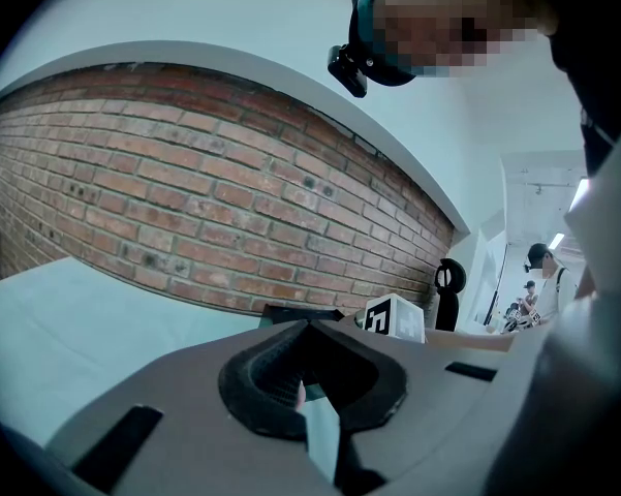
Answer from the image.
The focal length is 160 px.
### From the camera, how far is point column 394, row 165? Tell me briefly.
578 mm, roughly.

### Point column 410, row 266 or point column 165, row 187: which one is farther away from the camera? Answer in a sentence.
Point column 410, row 266 is deeper.

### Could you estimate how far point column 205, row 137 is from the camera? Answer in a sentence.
It's about 317 mm away.

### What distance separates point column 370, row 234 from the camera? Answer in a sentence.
I'd say 578 mm.

